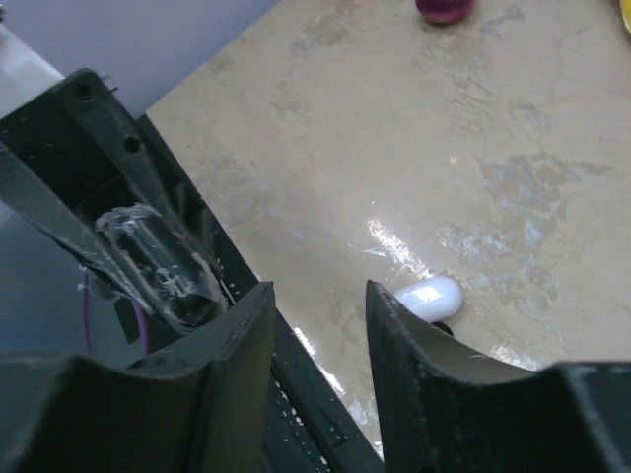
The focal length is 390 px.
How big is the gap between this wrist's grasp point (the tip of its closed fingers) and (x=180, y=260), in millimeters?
57

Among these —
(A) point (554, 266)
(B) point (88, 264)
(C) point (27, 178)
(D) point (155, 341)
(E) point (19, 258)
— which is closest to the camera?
(C) point (27, 178)

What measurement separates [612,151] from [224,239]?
42.6 cm

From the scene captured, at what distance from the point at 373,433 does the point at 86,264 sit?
26.4cm

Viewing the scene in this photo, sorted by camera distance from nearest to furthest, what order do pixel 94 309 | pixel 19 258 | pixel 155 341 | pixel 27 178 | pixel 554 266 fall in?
pixel 27 178, pixel 554 266, pixel 155 341, pixel 94 309, pixel 19 258

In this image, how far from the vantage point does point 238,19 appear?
67.6cm

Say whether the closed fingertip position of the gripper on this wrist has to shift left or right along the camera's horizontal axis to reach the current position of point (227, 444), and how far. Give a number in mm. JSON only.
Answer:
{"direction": "left", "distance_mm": 17}

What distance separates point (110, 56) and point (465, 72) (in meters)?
0.534

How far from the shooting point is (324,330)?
1.277 ft

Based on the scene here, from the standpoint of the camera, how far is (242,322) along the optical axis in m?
0.099

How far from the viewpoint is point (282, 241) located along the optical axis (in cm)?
45.0

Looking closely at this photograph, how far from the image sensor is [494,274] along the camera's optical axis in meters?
0.358

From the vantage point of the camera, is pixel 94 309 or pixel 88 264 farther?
pixel 94 309

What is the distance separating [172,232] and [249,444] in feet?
0.322

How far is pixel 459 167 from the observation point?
41.7cm

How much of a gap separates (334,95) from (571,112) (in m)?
0.281

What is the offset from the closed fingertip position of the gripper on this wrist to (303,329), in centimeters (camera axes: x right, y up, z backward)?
(-1.9, -7.1, -24.8)

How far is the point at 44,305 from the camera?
1.725 feet

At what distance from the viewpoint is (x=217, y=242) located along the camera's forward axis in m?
0.482

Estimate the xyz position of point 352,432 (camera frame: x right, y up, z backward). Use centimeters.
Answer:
(2.6, -16.8, -34.2)

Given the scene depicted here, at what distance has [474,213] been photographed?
0.390m

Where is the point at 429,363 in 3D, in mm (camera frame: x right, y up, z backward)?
(19, -22, -71)

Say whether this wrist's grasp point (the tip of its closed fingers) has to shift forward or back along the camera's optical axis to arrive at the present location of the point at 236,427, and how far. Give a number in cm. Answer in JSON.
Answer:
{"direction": "back", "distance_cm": 7.1}

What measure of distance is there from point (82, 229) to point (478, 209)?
343mm

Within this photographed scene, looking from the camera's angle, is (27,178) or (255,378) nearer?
(255,378)

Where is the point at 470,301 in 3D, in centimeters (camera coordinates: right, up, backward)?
(13.6, -5.4, -35.6)
